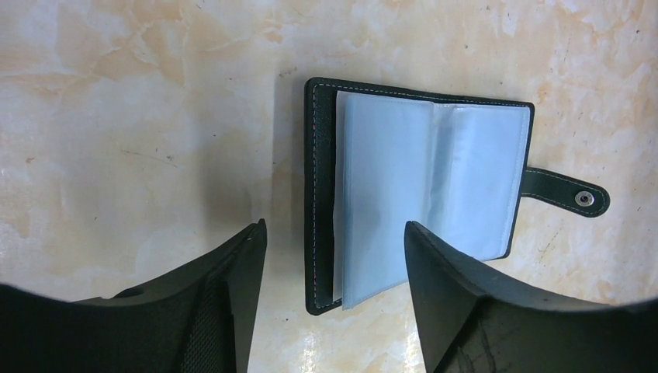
Question: Determine if the end effector, advanced 1 in along its pointing direction, would still be short of the card holder located at (x=434, y=186).
(A) No
(B) Yes
Answer: B

Question: quick check: the card holder located at (x=434, y=186) left or right of the tool tip
(A) left
(B) right
Answer: B

